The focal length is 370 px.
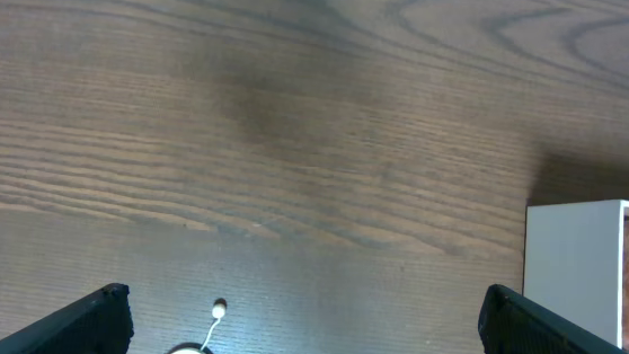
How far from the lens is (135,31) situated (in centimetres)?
35.5

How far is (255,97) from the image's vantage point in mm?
360

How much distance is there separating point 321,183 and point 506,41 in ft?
0.858

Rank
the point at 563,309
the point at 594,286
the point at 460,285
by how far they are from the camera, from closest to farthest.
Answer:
the point at 594,286, the point at 563,309, the point at 460,285

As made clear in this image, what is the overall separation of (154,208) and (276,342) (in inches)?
6.49

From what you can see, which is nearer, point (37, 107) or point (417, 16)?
point (37, 107)

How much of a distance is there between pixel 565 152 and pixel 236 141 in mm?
345

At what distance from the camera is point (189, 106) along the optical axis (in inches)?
13.78

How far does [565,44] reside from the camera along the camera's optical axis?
0.416 meters

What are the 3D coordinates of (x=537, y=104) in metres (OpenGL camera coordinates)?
(0.239, 0.078, -0.401)

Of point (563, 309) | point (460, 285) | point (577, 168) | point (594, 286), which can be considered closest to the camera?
point (594, 286)

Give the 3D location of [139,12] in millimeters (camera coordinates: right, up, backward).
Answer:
(-176, 165, -358)

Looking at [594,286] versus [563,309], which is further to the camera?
[563,309]

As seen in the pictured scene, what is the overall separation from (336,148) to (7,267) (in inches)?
12.38

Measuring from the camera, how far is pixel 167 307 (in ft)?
1.049

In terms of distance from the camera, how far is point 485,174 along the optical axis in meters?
0.380

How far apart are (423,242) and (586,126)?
22.8cm

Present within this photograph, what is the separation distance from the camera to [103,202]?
32.6 cm

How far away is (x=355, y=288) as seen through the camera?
13.59 inches

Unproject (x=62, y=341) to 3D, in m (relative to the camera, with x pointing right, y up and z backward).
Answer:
(-0.051, -0.033, -0.071)

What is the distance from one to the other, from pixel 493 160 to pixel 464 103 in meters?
0.066

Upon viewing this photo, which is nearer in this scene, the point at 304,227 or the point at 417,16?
the point at 304,227

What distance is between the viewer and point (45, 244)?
314 millimetres
